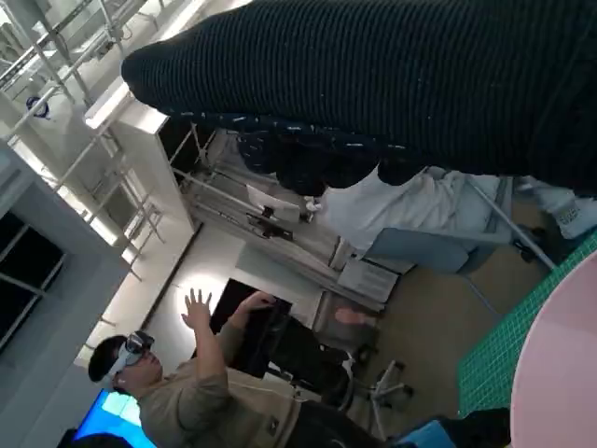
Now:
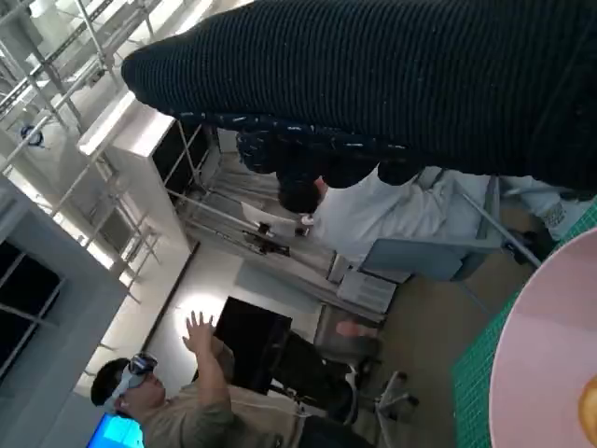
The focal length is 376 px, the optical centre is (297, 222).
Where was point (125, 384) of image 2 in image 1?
[122, 361]
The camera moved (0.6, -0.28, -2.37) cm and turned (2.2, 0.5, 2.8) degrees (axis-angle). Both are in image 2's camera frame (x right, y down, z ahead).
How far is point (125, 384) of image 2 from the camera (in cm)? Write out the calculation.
Match in image 1: (122, 361)
Lens distortion: small
Corrected for the turn = (122, 361) rotated by (-2.2, -0.5, -2.8) degrees = (123, 387)
Disparity in y = 387 - 384 = 3 px, too small to triangulate
Estimated depth ≈ 123.1 cm
